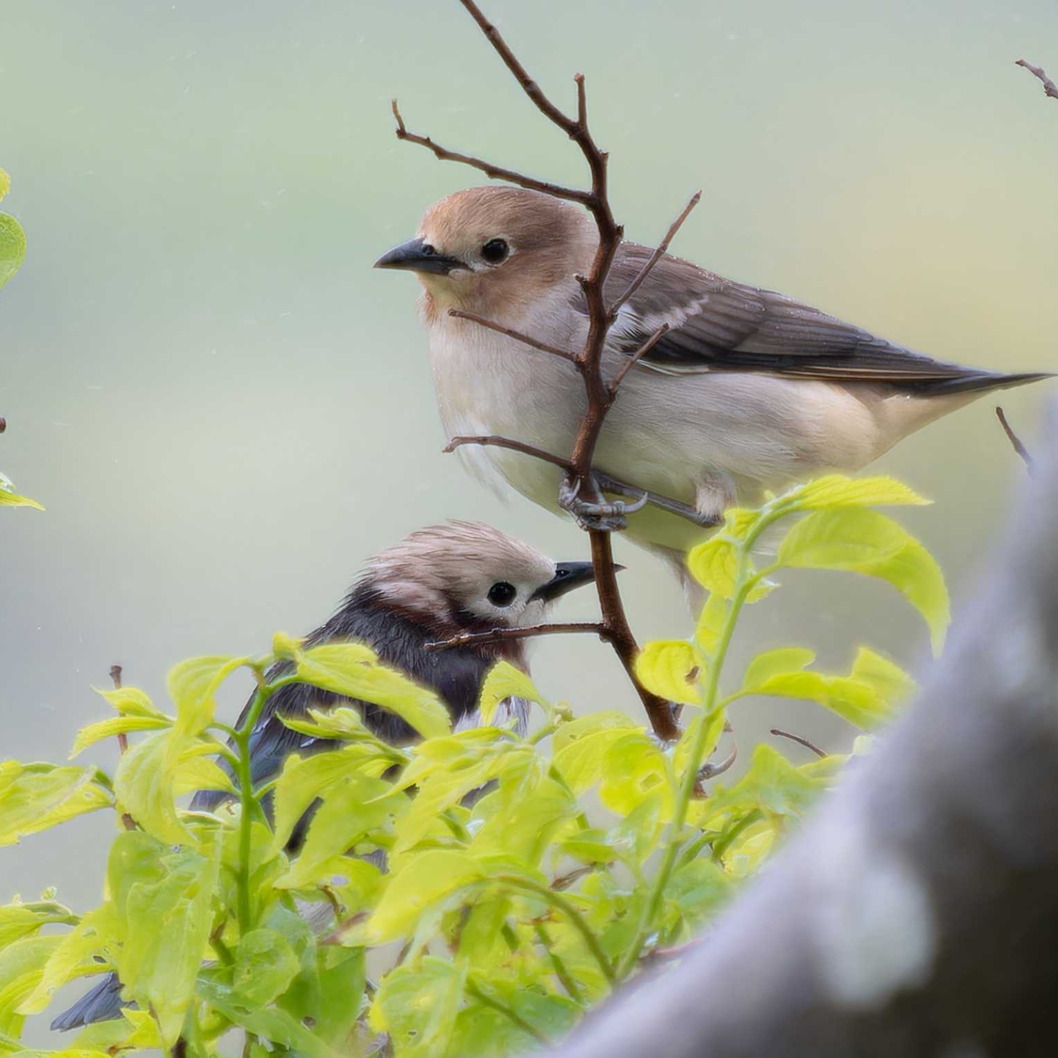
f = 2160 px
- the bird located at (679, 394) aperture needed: 0.069 metres
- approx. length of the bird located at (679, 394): 0.168 metres
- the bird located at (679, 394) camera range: 0.529 metres
